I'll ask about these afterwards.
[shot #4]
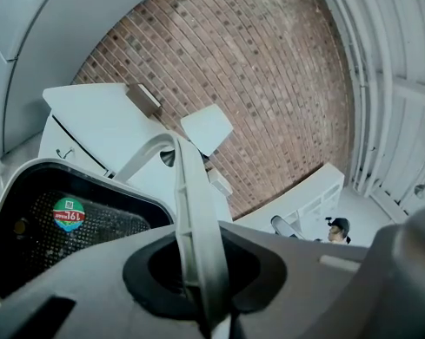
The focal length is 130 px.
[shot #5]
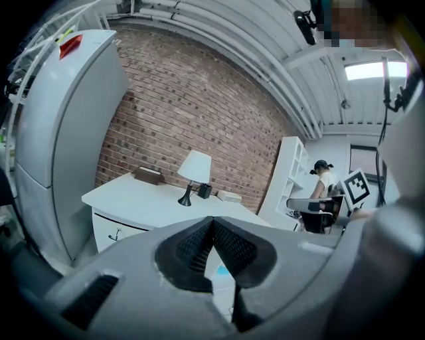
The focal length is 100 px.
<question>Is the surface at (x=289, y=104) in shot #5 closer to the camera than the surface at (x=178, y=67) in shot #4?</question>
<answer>no</answer>
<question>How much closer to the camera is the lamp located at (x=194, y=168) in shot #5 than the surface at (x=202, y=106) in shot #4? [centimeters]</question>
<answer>25.4</answer>
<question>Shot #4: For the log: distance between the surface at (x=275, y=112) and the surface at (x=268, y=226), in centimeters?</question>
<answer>113.3</answer>
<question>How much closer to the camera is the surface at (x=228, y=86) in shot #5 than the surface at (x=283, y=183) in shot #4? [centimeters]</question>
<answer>41.9</answer>
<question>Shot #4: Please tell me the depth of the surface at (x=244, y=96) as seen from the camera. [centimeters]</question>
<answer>83.6</answer>
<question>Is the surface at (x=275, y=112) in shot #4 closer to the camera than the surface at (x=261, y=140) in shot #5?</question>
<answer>yes</answer>
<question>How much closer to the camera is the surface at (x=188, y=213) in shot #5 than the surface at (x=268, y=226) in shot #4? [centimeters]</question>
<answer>79.3</answer>
